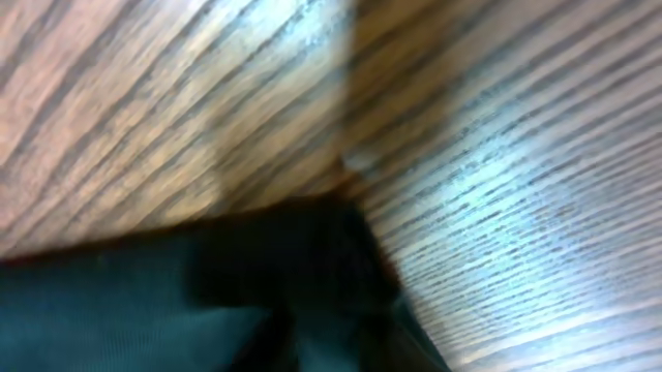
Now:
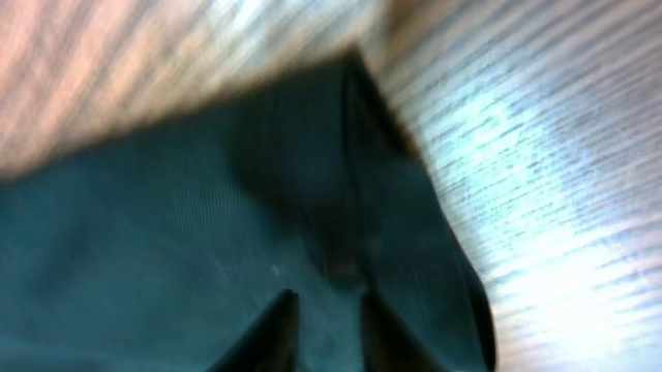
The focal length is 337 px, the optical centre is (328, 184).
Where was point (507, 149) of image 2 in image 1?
[484, 236]
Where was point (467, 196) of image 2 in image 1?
[442, 280]
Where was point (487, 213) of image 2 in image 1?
[464, 297]
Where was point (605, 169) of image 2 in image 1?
[588, 258]
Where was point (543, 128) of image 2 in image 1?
[522, 217]
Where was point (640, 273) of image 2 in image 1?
[628, 357]
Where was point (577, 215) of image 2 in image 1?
[560, 301]
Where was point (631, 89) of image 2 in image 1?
[613, 182]
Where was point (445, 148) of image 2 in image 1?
[417, 233]
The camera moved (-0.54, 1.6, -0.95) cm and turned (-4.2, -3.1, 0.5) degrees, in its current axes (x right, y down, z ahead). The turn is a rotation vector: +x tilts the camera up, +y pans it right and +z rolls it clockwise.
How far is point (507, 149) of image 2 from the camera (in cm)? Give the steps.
Same point in image 1: (484, 236)
Lens distortion: small
With the camera's turn undone = (484, 236) rotated by (4.2, 3.1, -0.5) degrees = (506, 211)
Parallax in y = 211 - 149 = 62 px
Pixels from centre = 211 - 184 = 27 px
Depth = (focal length * move down - pixels from centre * move ahead) / parallax = (337 * 1.6 - 27 * (-0.95)) / 62 = (539.2 - (-25.65)) / 62 = 564.85 / 62 = 9.1 cm
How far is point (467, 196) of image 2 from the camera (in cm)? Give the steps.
Same point in image 1: (442, 280)
Lens distortion: small
With the camera's turn undone = (442, 280) rotated by (4.2, 3.1, -0.5) degrees = (461, 254)
Parallax in y = 254 - 196 = 58 px
Pixels from centre = 254 - 184 = 70 px
Depth = (focal length * move down - pixels from centre * move ahead) / parallax = (337 * 1.6 - 70 * (-0.95)) / 58 = (539.2 - (-66.5)) / 58 = 605.7 / 58 = 10.4 cm
